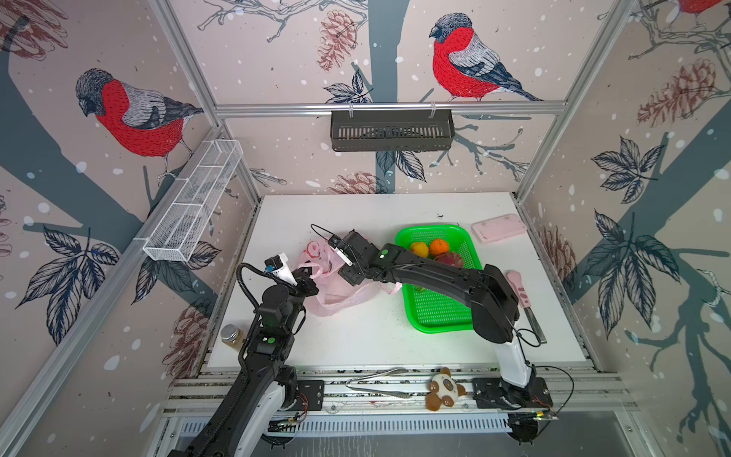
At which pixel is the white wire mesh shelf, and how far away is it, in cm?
(187, 210), 77.6 cm
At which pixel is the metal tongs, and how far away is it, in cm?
(389, 371), 78.0 cm
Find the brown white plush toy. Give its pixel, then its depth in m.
(443, 390), 0.731 m
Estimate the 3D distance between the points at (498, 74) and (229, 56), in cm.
85.5
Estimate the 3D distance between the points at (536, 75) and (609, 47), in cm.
18.8
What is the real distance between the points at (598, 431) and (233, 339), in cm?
97.9
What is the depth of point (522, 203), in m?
1.287
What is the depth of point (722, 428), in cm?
53.9
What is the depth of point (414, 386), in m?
0.775
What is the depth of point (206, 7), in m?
0.758
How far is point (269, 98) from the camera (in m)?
0.956
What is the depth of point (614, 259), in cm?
77.1
